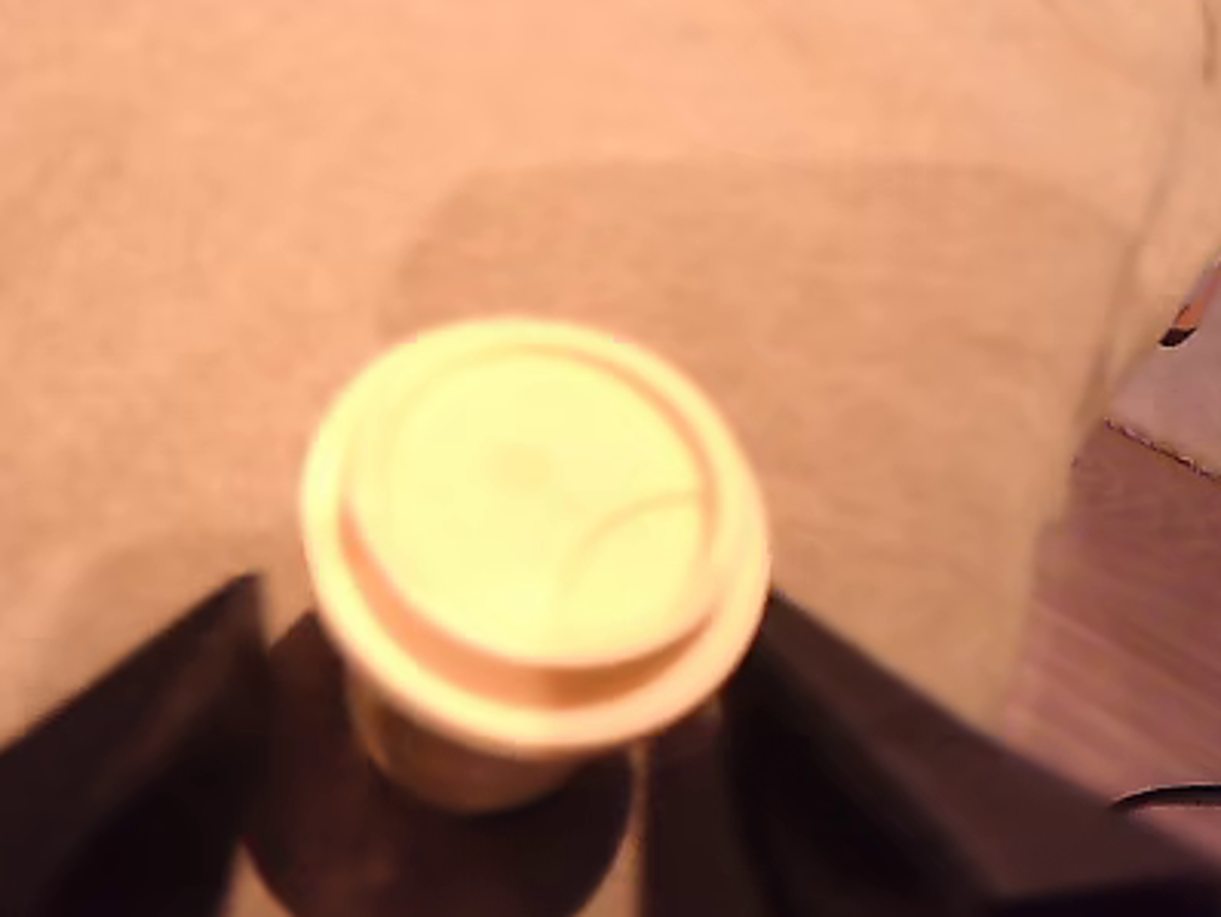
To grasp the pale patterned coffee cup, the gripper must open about 3.4 centimetres.
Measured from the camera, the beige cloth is 18.1 centimetres away.
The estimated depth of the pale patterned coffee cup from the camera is 10.2 centimetres.
